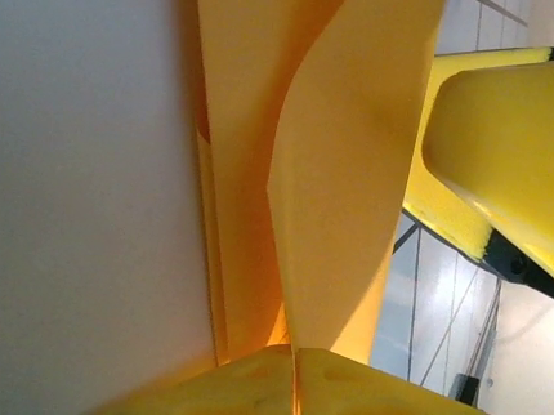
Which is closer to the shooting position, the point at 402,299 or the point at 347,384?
the point at 347,384

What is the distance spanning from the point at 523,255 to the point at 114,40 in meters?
0.124

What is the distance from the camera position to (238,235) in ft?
0.303

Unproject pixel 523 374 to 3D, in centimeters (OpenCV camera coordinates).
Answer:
(32.5, 22.0, 66.9)

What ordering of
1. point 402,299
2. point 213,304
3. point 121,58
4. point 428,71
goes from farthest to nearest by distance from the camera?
1. point 402,299
2. point 428,71
3. point 213,304
4. point 121,58

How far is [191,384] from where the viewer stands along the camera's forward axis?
0.076m

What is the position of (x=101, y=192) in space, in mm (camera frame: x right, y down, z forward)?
(-23, -2, 67)

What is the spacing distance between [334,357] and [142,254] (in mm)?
36

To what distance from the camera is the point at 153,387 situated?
8.2 centimetres

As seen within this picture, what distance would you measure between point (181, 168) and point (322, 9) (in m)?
0.043

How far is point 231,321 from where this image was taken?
97 millimetres

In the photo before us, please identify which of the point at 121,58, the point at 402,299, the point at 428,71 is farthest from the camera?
the point at 402,299

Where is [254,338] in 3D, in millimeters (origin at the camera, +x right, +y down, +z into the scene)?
(-4, 26, 103)

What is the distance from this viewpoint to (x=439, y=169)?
0.078 metres

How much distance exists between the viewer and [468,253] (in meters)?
0.139

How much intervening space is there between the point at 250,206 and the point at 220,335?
0.082 ft

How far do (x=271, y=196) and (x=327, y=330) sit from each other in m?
0.037

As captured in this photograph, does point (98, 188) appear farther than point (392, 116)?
No

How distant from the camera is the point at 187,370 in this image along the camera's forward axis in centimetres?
8.9

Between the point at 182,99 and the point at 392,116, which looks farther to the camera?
the point at 392,116

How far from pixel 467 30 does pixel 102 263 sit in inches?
9.35

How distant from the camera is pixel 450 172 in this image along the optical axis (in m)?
0.076

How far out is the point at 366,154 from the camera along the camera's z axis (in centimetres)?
10.7
